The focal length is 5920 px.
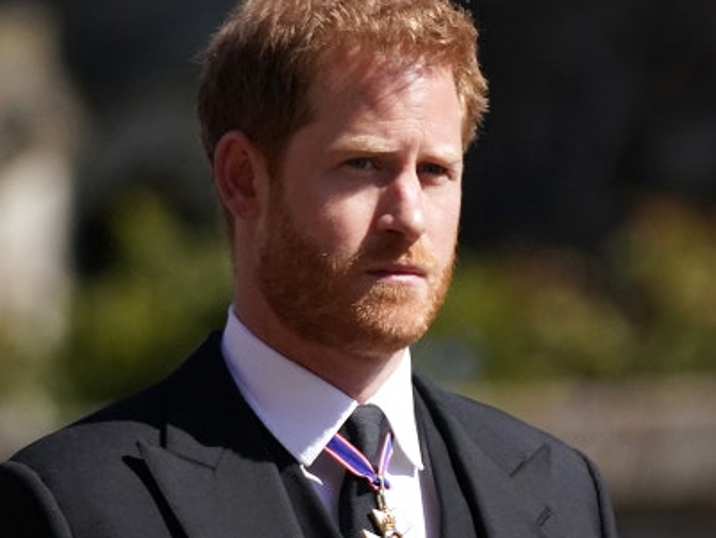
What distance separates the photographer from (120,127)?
31.7 metres

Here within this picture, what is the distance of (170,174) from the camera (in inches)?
1214

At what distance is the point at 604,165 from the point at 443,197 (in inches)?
841

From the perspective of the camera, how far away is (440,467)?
815 centimetres

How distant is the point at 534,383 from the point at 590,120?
8.08 metres

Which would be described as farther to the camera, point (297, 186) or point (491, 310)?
point (491, 310)

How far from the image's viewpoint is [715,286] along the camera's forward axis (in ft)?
71.9

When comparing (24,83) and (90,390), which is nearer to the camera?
(90,390)

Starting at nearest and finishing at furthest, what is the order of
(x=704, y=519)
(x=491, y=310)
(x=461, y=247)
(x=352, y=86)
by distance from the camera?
(x=352, y=86) → (x=704, y=519) → (x=491, y=310) → (x=461, y=247)

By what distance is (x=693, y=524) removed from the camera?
19.1 metres

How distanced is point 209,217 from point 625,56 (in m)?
2.30

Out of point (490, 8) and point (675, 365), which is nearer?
point (675, 365)

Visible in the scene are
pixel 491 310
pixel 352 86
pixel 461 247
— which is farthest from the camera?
pixel 461 247

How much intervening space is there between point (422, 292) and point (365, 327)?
0.09 meters

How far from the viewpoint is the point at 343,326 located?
7.75 meters

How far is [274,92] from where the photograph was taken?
7.75 metres

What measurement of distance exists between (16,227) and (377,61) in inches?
851

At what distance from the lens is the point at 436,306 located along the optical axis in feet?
25.5

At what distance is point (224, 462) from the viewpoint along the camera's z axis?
25.8 ft

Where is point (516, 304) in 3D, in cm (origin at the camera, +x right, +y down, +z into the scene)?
(61, 14, 2289)

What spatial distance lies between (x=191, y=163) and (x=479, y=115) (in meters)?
22.8

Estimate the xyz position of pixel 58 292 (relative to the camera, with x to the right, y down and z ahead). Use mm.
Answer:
(-1378, 107, 27217)

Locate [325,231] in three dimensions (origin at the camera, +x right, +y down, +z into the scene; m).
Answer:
(-0.04, -0.05, 7.73)
